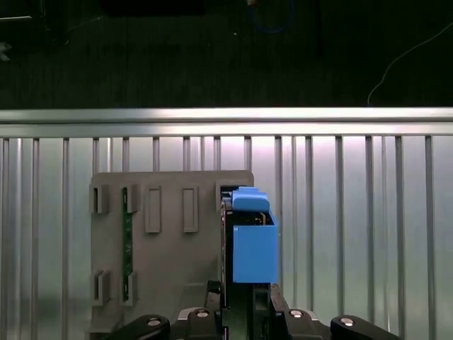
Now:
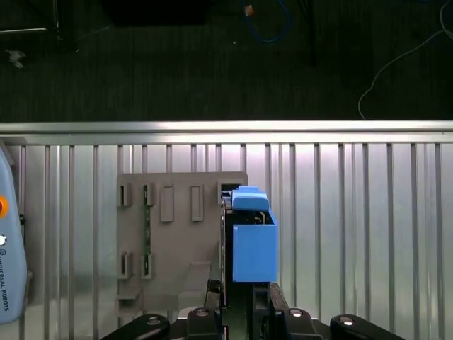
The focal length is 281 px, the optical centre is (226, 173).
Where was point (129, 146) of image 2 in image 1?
[107, 140]
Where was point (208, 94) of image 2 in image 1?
[207, 88]
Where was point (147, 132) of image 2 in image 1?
[130, 121]
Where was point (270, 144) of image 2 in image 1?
[280, 136]
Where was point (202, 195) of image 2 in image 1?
[196, 200]
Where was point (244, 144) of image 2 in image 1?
[249, 137]
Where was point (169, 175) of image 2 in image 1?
[156, 174]
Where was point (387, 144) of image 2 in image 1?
[425, 136]
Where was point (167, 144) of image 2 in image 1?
[153, 137]
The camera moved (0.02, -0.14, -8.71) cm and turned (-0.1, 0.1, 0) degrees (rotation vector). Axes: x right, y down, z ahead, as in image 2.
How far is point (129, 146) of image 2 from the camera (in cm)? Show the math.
In image 1: (107, 140)
Lens distortion: small
Without the rotation = (107, 140) rotated by (0.1, -0.1, 0) degrees = (106, 139)
Shift in x = 106 - 129 = -23 px
Pixels from centre = 106 - 226 = -120 px
Depth = (focal length * move right - pixels from centre * move ahead) / shift = (281 * 0.02 - (-120) * (-8.71)) / (-23) = (5.62 - 1045.2) / (-23) = -1039.58 / (-23) = 45.2 cm
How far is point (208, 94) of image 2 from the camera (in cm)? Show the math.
In image 1: (207, 88)
Lens distortion: small
Without the rotation = (207, 88) rotated by (0.1, -0.1, 0) degrees = (206, 87)
Shift in y = 87 - 94 = -7 px, too small to triangulate
Depth by eye: about 127.5 cm
